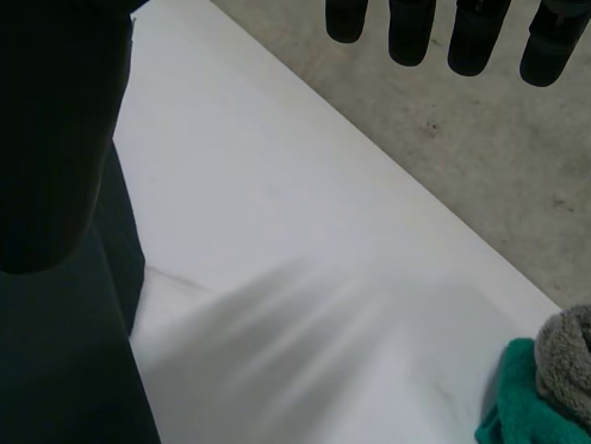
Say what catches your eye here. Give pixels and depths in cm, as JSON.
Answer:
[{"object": "navy cloth", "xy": [51, 423], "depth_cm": 17.4}]

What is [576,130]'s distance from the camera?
588 millimetres

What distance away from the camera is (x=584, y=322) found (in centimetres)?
27.1

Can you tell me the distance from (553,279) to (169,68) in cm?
56.8

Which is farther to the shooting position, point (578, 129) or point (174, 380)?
point (578, 129)

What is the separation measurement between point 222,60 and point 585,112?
47.1 cm

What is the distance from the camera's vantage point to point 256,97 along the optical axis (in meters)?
0.579

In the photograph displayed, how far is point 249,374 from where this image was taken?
0.257 m

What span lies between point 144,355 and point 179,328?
2.7 cm

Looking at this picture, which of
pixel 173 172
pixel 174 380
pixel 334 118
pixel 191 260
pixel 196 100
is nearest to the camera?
pixel 174 380

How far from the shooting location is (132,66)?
1.501ft

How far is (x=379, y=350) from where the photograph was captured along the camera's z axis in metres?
0.333

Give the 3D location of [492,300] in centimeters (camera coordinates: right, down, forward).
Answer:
(22.3, 8.8, 51.6)

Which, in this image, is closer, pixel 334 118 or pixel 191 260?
pixel 191 260

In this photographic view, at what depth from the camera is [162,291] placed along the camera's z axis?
269mm

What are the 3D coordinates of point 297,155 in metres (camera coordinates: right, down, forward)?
(0.002, -0.072, 0.512)

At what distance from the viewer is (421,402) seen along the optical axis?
314 millimetres

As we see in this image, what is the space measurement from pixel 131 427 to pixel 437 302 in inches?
12.66
